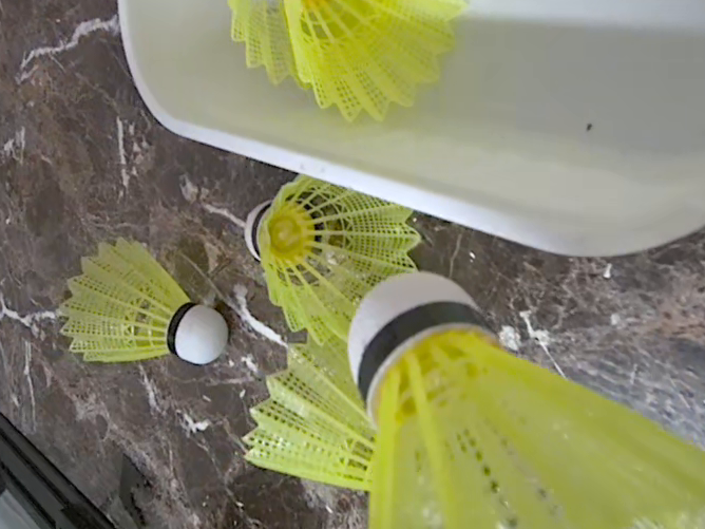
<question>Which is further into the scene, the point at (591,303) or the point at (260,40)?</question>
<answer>the point at (260,40)</answer>
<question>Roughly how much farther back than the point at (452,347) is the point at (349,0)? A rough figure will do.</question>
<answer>12 cm</answer>
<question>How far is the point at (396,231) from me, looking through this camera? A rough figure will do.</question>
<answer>28 cm</answer>
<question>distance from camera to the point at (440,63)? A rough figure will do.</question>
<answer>25 cm</answer>
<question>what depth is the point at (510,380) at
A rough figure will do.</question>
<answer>11 cm</answer>
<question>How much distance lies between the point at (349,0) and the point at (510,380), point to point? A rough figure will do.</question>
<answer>17 cm</answer>
